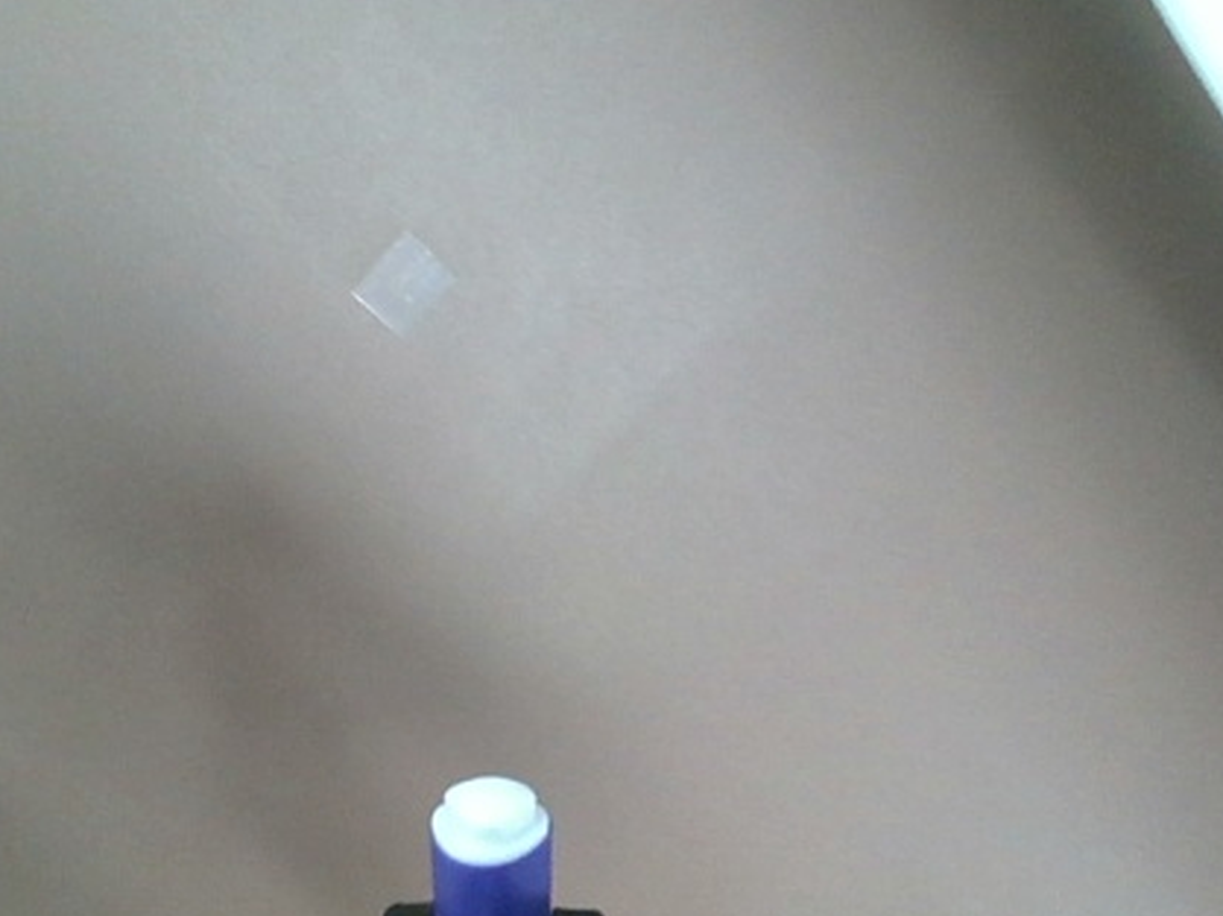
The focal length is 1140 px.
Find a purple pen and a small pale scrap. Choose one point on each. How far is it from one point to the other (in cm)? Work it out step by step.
Purple pen: pixel (490, 829), depth ≈ 13.9 cm
Small pale scrap: pixel (408, 285), depth ≈ 40.0 cm
Gap across the image ≈ 13.5 cm
Depth gap = 40.0 - 13.9 = 26.1 cm
Straight-line distance = sqrt(gap across the image^2 + depth gap^2) = sqrt(13.5^2 + 26.1^2) = 29.4 cm
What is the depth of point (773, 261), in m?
0.415
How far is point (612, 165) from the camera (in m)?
0.401
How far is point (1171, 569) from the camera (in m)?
0.460
